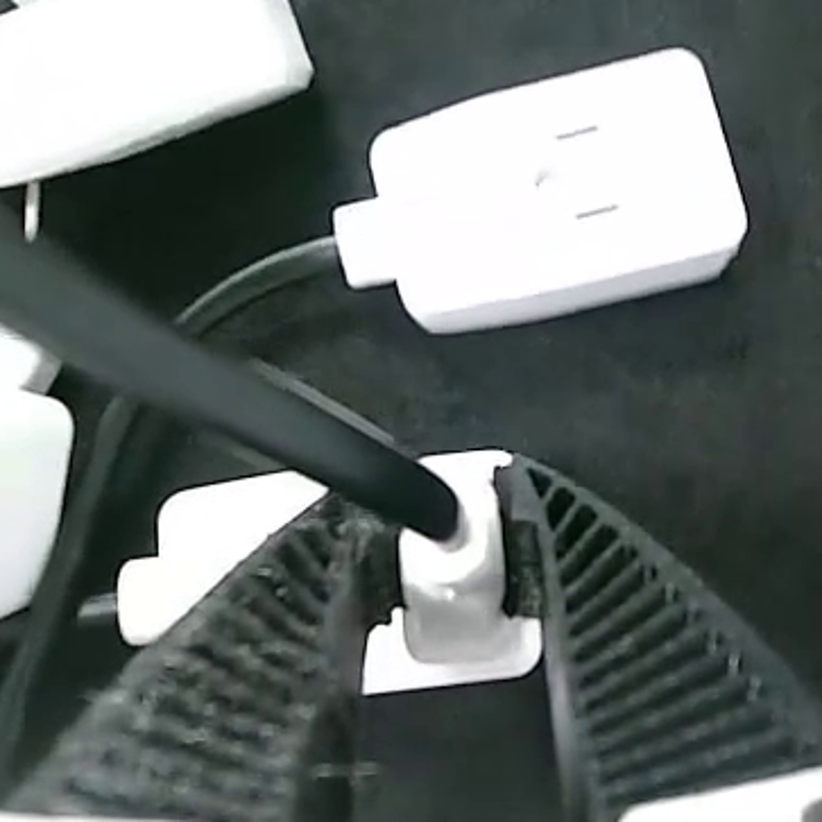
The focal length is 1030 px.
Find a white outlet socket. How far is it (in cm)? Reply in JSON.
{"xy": [551, 189], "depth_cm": 14.1}
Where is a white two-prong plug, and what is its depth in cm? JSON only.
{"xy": [451, 603], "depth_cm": 12.0}
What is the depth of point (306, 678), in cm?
9.4
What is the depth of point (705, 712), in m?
0.092
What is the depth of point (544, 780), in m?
0.142
